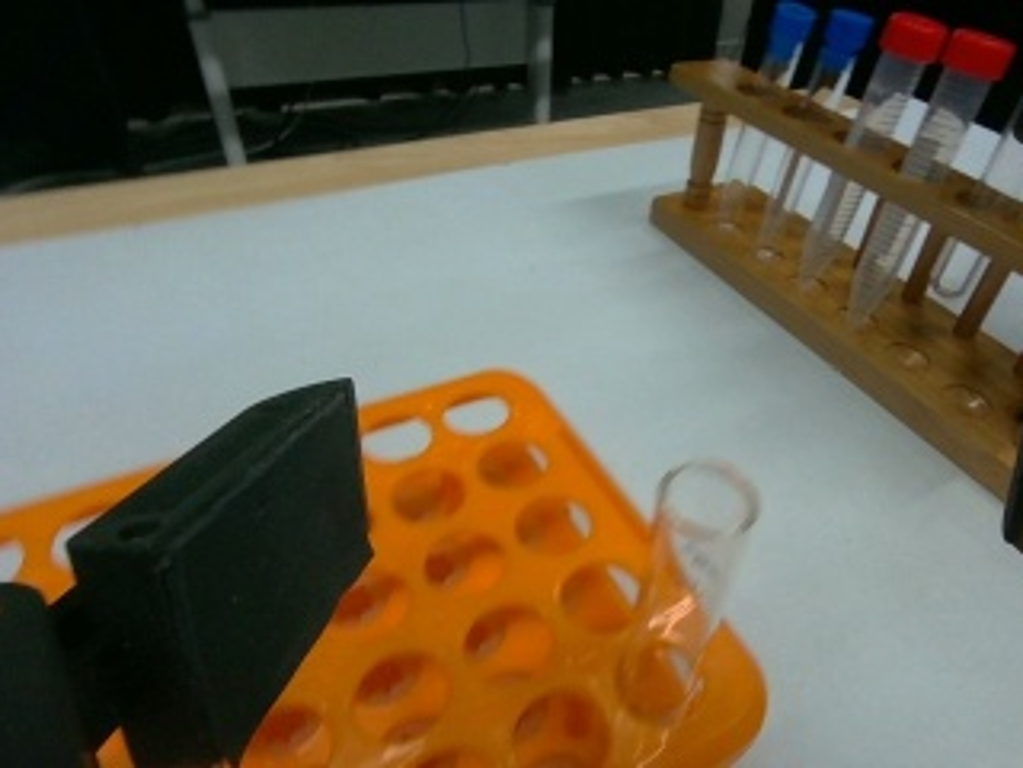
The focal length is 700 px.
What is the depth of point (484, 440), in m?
0.18
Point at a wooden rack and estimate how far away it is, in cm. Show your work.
Position in the image: (941, 376)
Endpoints: (854, 379), (957, 173)
Apparent size = sqrt((957 - 854)**2 + (379 - 173)**2) = 230 px
True size ~ 8.9 cm
Depth = focal length * true size / apparent size = 700 * 8.9 / 230 = 27.1 cm
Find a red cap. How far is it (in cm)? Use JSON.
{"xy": [915, 33], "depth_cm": 24.6}
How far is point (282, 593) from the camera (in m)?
0.07
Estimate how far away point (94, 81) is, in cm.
129.3
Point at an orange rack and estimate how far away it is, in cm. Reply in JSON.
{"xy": [458, 670], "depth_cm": 13.6}
